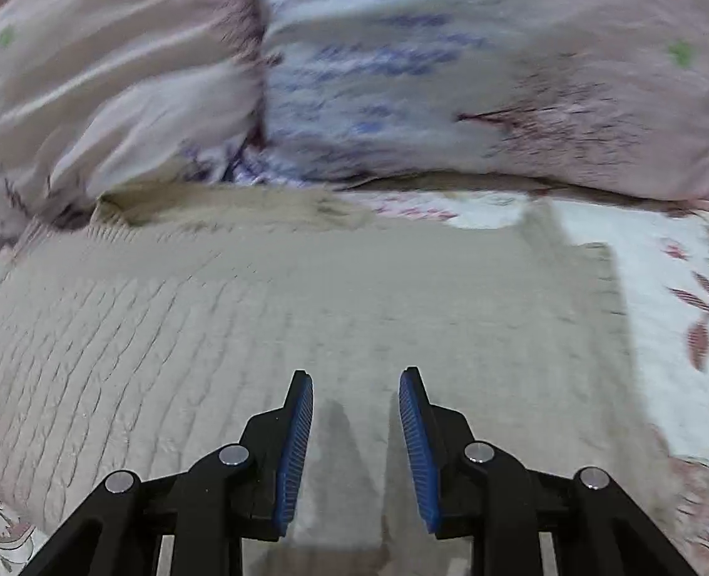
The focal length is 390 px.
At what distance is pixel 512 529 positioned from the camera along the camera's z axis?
5.5cm

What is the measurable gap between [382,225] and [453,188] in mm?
79

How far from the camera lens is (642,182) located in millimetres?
240

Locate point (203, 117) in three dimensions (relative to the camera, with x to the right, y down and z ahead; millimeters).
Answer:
(-116, -130, 258)

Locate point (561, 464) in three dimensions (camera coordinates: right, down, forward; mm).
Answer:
(79, 68, 122)

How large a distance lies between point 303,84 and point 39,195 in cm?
26.7

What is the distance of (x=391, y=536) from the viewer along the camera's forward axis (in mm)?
111

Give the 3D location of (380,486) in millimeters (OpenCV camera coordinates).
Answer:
(9, 71, 125)

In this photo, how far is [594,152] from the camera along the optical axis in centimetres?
23.5

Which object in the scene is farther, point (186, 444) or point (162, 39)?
point (162, 39)

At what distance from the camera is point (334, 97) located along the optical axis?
24.9 cm

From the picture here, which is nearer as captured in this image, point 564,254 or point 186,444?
point 186,444

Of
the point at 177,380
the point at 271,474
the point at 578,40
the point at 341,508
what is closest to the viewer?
the point at 271,474

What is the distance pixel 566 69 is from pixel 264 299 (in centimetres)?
24.3

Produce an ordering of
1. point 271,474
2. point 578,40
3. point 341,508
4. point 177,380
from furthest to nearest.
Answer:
point 578,40, point 177,380, point 341,508, point 271,474

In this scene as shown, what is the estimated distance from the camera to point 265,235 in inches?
9.96

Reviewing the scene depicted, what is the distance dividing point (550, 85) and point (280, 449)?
0.264 meters

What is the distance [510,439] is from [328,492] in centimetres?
7.3

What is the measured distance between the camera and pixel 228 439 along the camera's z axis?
0.453 feet

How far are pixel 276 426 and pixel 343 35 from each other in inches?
9.57

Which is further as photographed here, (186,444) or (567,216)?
(567,216)

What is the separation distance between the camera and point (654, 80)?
18.2 cm

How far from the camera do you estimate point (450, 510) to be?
0.066 m
